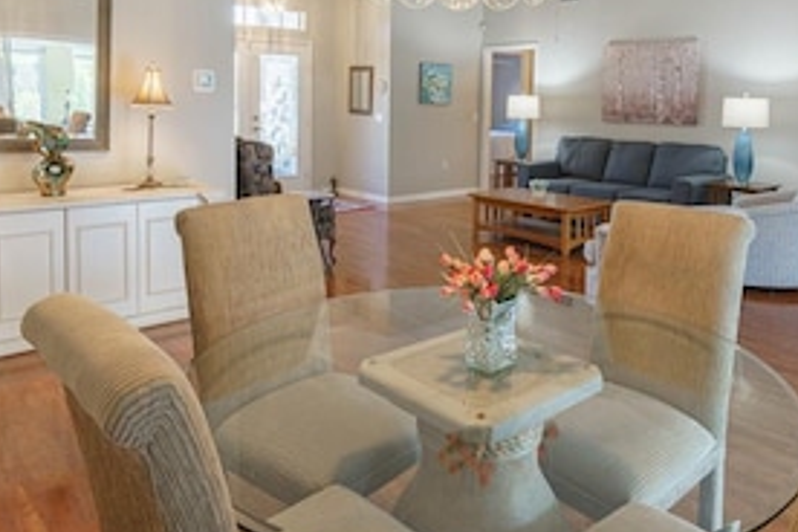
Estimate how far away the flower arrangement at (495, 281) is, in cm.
190.0
